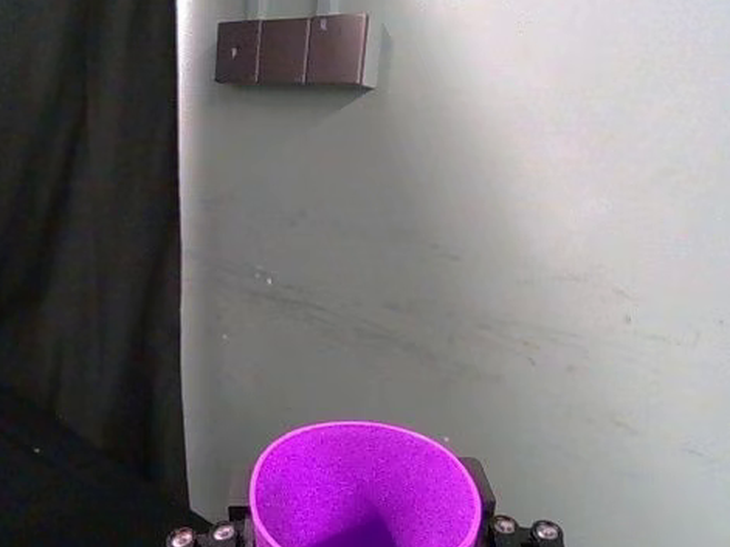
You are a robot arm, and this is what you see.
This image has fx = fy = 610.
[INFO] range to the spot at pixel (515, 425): 0.75 m
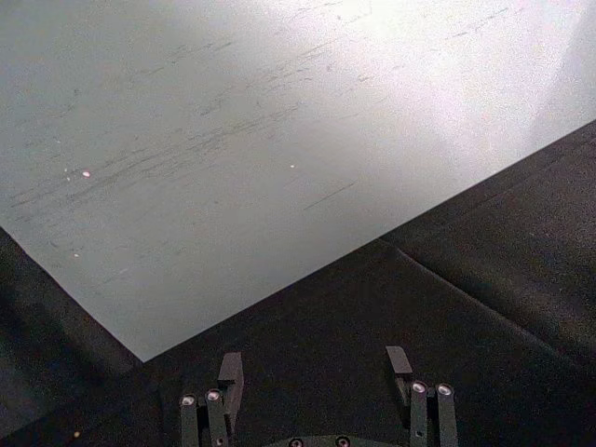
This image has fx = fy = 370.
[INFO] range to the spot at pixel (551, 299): 0.31 m
